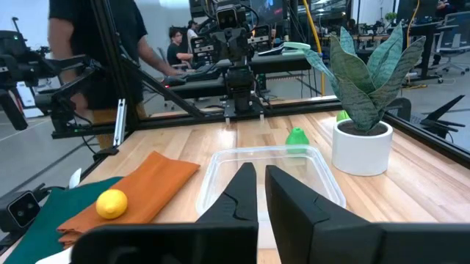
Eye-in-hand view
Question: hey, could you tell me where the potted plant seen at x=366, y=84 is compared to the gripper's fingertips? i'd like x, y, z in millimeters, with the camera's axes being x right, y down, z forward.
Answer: [189, -94, 248]

